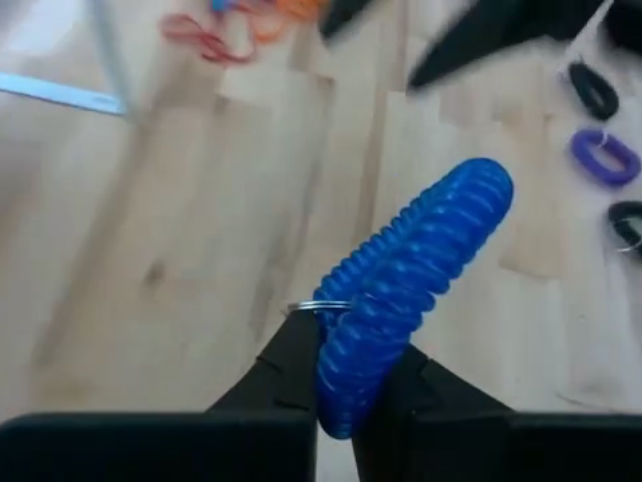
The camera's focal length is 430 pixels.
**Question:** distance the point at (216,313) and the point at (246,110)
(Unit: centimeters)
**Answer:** Just about 16.0 cm.

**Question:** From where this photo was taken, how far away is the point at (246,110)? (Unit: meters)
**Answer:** 0.324 m or so.

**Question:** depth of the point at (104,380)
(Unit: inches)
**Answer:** The depth is 8.7 in.

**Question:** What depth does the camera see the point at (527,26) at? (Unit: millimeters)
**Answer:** About 161 mm.

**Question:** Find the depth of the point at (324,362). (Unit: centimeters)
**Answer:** Estimated at 7.4 cm.

